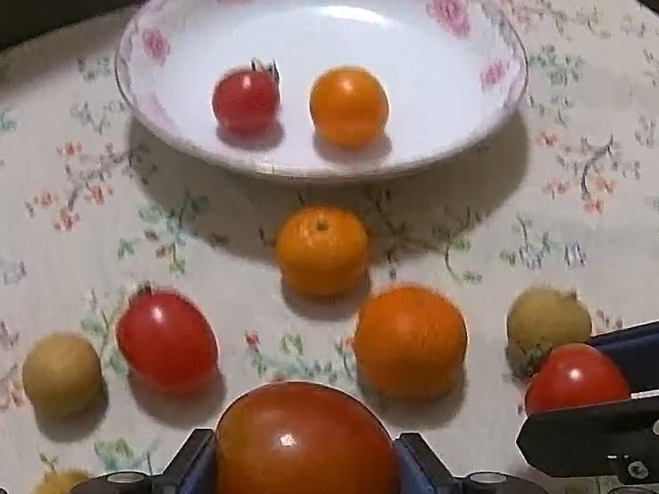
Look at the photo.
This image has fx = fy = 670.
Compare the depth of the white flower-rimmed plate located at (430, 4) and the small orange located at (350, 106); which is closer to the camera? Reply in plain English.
Measured from the camera, the closer of the white flower-rimmed plate located at (430, 4) and the small orange located at (350, 106) is the small orange.
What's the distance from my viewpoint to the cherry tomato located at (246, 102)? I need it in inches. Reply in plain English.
The distance between the lens and the cherry tomato located at (246, 102) is 10.5 in.
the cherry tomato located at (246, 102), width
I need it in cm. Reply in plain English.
To fit around the cherry tomato located at (246, 102), the fingers should spread 2.7 cm.
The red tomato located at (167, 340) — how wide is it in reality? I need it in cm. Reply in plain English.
The red tomato located at (167, 340) measures 2.9 cm across.
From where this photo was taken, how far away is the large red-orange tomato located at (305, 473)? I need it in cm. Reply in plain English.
The z-distance from the camera to the large red-orange tomato located at (305, 473) is 12.8 cm.
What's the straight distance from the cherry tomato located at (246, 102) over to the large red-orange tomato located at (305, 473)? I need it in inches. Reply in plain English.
The 3D distance between the cherry tomato located at (246, 102) and the large red-orange tomato located at (305, 473) comes to 7.1 in.
